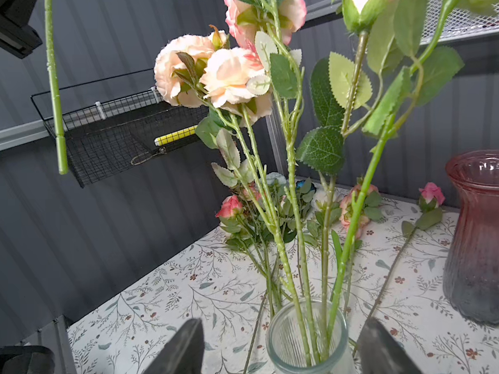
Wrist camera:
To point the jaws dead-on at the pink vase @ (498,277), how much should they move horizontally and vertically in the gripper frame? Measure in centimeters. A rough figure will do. right: 28 centimeters, down: 18 centimeters
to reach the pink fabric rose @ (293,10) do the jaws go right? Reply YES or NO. YES
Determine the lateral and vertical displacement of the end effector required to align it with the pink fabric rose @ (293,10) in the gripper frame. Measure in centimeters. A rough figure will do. right: 1 centimeter; up: 10 centimeters
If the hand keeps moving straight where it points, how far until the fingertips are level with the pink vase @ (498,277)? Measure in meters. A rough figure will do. 0.20 meters
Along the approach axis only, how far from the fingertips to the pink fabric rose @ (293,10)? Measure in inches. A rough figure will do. 10 inches
